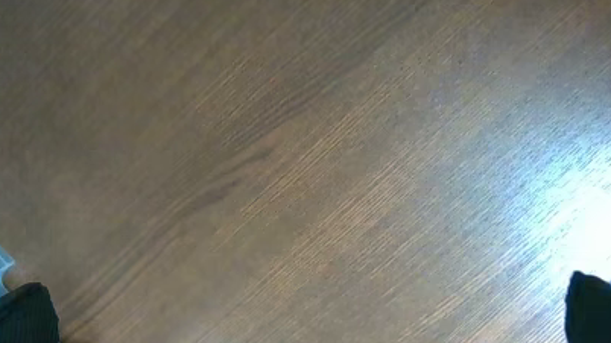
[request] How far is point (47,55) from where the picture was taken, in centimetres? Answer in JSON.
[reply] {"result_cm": 39.3}
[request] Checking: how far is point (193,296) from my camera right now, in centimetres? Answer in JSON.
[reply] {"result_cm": 41.3}
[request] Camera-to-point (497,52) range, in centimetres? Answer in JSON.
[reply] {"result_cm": 37.5}
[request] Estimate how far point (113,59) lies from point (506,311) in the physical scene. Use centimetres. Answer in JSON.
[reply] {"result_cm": 37.3}
